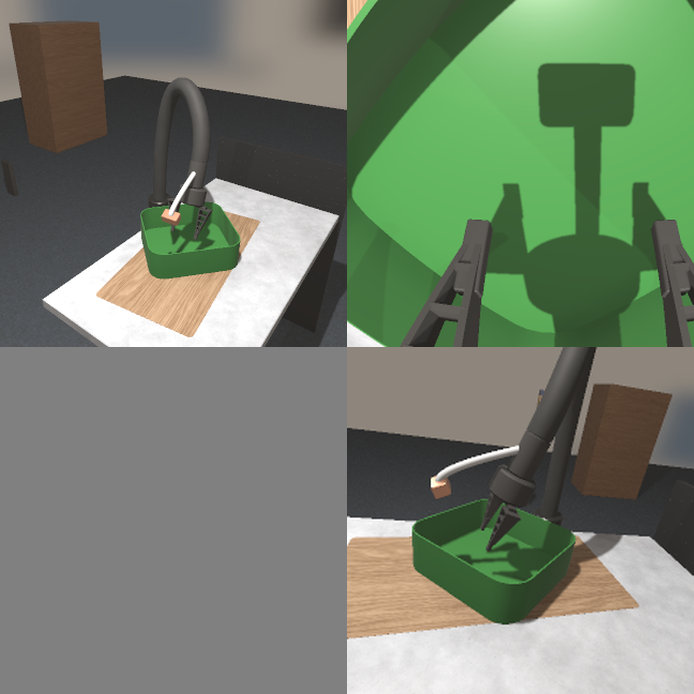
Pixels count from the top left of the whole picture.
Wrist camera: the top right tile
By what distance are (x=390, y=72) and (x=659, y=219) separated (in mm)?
189

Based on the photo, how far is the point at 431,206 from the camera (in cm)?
20.8

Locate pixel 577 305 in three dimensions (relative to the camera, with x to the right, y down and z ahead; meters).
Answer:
(0.045, 0.115, 0.246)

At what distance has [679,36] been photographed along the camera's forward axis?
0.134 metres

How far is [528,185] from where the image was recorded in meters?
0.190

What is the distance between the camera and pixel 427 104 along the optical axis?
171 mm

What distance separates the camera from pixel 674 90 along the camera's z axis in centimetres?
14.9

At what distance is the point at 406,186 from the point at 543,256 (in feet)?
0.353

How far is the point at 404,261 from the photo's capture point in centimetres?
22.6

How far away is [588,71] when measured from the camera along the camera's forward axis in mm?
151

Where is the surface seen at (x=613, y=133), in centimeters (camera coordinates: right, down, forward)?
(5.2, -2.2, 16.6)

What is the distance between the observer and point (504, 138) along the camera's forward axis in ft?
0.577

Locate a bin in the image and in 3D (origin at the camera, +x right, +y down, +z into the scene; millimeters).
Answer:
(574, 127), at (30, -25, 168)
